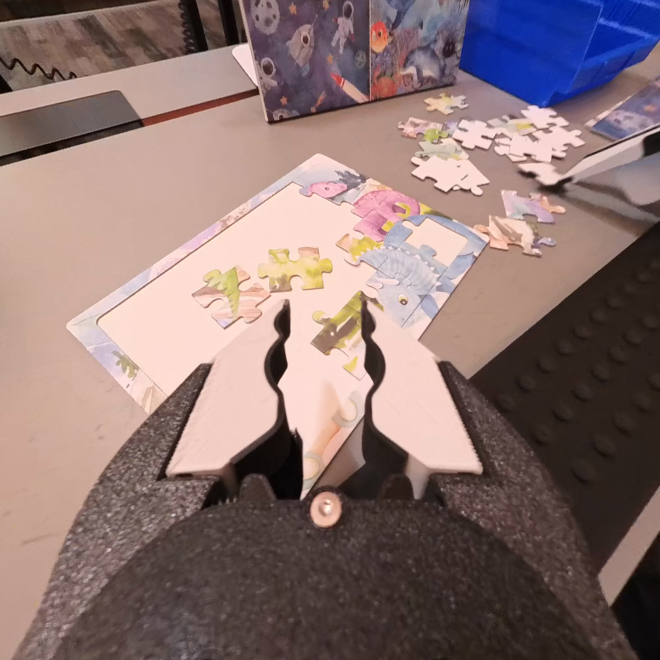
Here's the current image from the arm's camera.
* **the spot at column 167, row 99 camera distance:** 38 centimetres
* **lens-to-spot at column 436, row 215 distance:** 28 centimetres
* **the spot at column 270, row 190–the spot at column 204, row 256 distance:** 10 centimetres
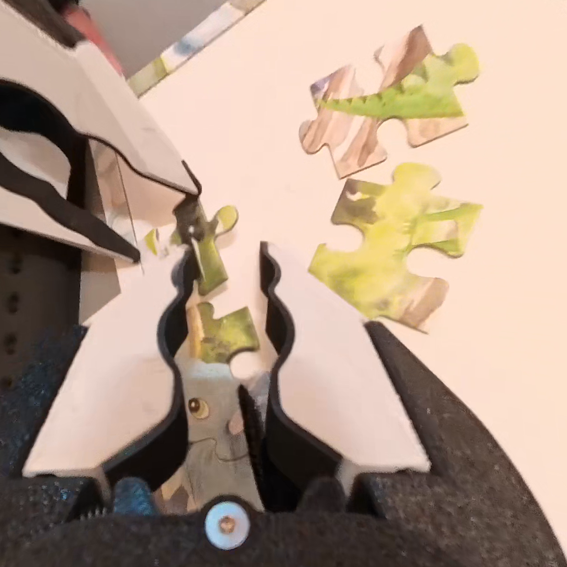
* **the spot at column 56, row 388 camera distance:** 7 centimetres
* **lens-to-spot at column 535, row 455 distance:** 12 centimetres
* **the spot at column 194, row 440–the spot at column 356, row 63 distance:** 17 centimetres
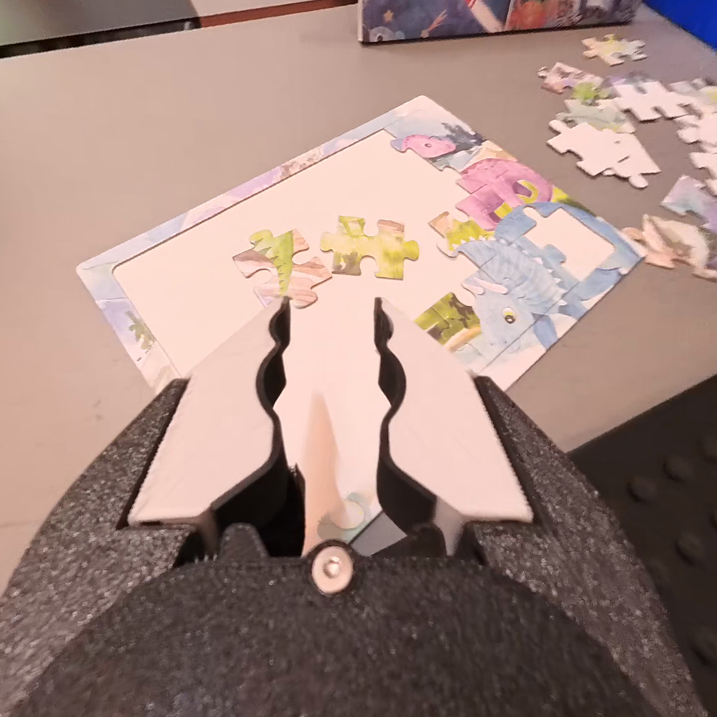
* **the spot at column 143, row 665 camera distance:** 4 centimetres
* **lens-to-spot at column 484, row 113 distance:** 30 centimetres
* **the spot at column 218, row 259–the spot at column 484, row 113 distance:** 26 centimetres
